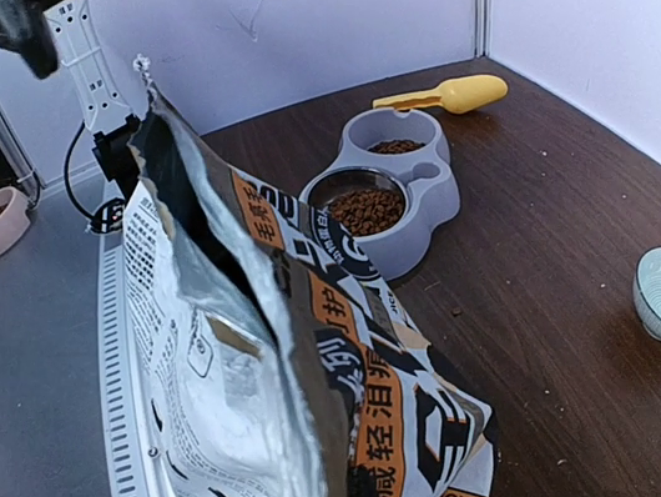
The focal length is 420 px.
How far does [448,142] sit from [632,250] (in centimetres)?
31.3

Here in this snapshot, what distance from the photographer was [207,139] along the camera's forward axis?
72.4 cm

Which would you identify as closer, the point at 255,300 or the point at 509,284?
the point at 255,300

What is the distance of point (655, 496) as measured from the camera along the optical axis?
0.788ft

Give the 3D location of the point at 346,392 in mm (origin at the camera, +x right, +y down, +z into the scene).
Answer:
(4, 35, 98)

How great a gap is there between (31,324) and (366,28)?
0.785 m

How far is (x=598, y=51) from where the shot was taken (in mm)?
588

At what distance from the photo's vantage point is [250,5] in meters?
0.667

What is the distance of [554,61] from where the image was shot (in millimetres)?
698

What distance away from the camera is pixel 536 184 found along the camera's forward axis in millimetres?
527

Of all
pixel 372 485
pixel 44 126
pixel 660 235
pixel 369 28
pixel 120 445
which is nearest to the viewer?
pixel 372 485

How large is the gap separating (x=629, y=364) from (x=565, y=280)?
0.118 m

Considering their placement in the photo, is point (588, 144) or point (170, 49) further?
point (170, 49)

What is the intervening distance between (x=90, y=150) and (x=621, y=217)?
2.872 ft

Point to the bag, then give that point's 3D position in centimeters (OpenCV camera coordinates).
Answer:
(339, 371), at (0.2, 3.1, 10.3)

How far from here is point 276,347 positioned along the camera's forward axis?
83 mm

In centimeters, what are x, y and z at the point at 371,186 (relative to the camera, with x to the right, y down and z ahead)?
(4.9, -7.4, 50.6)

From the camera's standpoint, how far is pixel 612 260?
419 mm
